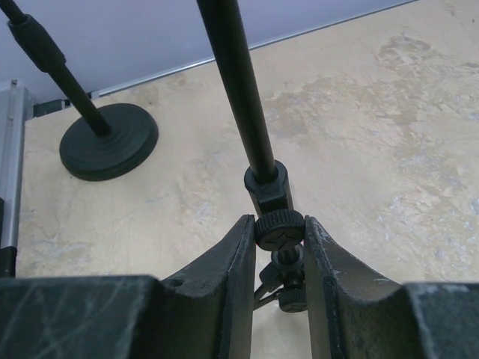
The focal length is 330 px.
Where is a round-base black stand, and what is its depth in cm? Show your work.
Position in the image: (99, 157)
Edges: (64, 166), (152, 118)
Span in pixels = √((152 − 64)² + (166 − 118)²) = 100 px
Physical span ≈ 10.6 cm
Depth = focal length × physical span / span in pixels = 330 × 10.6 / 100 = 35.0 cm
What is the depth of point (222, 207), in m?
0.32
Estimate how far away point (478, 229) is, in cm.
28.9
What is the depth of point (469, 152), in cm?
33.7
